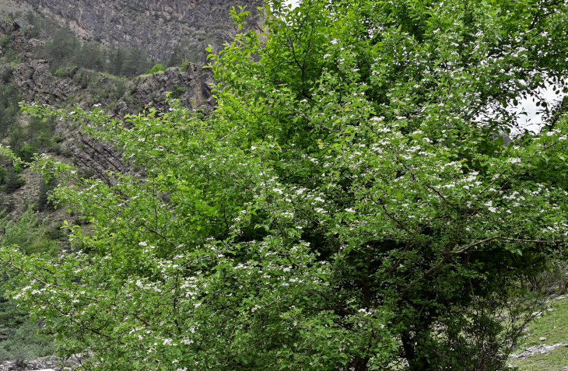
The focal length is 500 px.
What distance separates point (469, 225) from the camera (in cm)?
555

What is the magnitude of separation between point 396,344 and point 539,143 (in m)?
2.69

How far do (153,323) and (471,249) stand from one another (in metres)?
3.97

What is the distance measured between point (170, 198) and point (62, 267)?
1.95 meters

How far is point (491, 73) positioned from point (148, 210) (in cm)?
503

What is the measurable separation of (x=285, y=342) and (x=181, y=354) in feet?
3.70

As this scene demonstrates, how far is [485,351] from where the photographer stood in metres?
6.67

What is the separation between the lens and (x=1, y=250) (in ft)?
20.3

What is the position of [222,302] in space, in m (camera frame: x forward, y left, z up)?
(5.24, 0.67, -1.26)

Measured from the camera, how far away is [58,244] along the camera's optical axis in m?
50.0

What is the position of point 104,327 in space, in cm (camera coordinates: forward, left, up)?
(574, 216, -171)

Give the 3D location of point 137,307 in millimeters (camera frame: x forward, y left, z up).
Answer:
(5188, 1587, -1318)

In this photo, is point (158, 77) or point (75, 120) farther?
point (158, 77)

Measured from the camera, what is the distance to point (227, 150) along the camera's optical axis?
6.24 m

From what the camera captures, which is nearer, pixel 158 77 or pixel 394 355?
pixel 394 355

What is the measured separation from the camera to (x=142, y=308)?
516 cm

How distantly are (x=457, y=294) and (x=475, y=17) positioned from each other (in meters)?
3.75

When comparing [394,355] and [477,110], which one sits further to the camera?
[477,110]

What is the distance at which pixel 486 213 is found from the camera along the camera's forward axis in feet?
17.9

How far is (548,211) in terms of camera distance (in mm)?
5688

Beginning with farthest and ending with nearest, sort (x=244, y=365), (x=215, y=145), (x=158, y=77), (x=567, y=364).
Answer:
(x=158, y=77) > (x=567, y=364) > (x=215, y=145) > (x=244, y=365)

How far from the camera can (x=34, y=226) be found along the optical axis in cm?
5195

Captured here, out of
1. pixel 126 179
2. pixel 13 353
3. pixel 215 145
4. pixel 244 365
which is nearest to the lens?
pixel 244 365
